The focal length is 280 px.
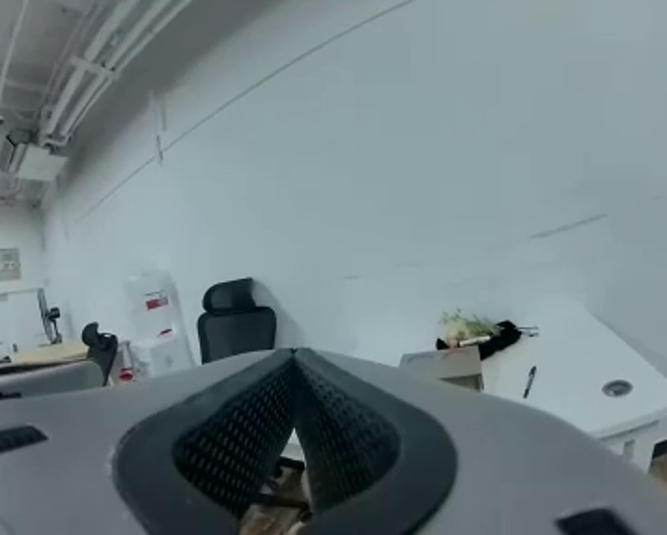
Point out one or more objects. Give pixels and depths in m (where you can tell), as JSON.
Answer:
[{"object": "box", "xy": [451, 363], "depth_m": 0.813}, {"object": "desk", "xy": [628, 418]}, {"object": "pen", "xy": [529, 380]}]

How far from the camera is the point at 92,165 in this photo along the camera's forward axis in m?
2.30

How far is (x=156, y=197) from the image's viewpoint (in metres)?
1.80

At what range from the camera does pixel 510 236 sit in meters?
0.99

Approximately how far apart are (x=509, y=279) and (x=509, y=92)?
721 millimetres

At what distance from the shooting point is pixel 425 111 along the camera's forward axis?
3.418ft

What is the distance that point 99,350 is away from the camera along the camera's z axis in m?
1.48

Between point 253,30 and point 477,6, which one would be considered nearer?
point 477,6

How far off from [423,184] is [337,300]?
0.63 m

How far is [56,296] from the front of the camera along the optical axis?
3.13 m

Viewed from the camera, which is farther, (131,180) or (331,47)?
(131,180)

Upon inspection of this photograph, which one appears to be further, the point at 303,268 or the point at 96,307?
the point at 96,307

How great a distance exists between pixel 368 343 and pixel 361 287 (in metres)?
0.25

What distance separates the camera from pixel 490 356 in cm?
89.7

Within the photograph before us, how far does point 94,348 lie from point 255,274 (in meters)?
1.25

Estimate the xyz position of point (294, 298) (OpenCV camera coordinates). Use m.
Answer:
(-0.191, 0.155, 1.397)

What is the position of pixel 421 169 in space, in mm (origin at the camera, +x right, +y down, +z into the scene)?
(365, -386, 1087)

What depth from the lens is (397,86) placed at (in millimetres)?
1068
